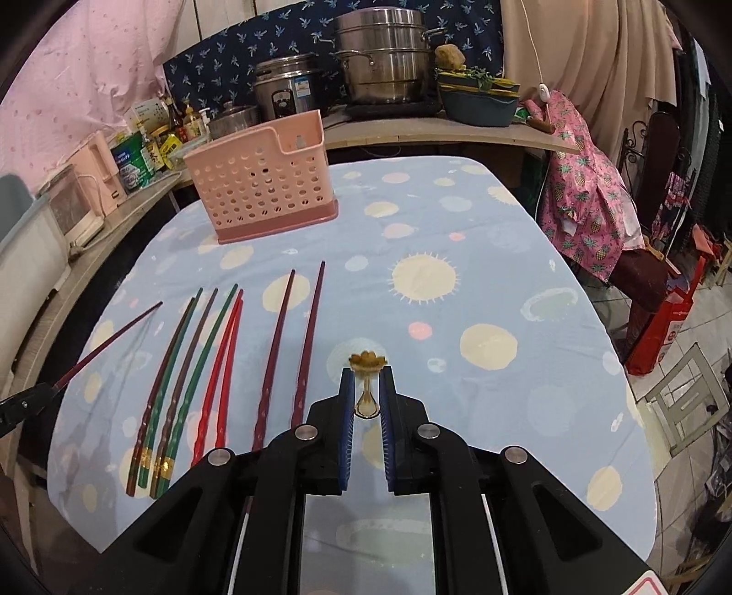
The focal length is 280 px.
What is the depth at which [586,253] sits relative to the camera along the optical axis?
68.8 centimetres

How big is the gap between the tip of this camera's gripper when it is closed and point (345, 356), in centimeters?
9.6

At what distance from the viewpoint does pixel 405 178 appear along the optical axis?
433mm

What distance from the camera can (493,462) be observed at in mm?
61

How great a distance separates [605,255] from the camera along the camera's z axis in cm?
63.9

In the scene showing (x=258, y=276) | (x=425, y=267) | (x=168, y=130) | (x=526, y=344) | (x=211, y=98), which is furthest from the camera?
(x=211, y=98)

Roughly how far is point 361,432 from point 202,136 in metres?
1.028

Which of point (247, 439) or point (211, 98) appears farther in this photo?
point (211, 98)

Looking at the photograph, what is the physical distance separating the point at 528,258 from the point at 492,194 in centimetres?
15.5

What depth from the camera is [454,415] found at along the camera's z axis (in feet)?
0.579

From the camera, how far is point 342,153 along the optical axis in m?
0.583

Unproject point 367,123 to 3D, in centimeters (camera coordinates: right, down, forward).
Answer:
(-0.1, -50.8, 66.5)

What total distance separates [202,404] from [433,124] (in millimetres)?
762

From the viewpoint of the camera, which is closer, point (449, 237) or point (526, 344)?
point (526, 344)

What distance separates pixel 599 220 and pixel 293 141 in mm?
860

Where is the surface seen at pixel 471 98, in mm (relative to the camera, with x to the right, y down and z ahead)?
(260, -522, 532)

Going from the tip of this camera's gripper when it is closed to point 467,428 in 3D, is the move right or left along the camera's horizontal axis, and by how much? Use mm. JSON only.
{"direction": "right", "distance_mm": 65}

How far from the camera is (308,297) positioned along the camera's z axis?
27.2cm

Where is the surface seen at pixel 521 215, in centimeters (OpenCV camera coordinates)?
(20.8, -12.5, 32.9)

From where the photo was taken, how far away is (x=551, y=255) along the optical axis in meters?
0.270

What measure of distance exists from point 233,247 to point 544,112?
111.4 centimetres

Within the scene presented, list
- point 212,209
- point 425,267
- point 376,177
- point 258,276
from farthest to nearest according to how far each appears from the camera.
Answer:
point 376,177
point 212,209
point 258,276
point 425,267

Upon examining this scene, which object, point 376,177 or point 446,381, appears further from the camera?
point 376,177

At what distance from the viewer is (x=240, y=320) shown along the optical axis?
26.3 centimetres

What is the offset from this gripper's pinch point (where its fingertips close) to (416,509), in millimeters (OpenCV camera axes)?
(28, 86, 10)

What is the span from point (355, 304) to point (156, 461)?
235 mm

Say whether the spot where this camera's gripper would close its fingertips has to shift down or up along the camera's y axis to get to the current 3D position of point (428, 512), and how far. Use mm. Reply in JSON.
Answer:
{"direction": "down", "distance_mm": 88}
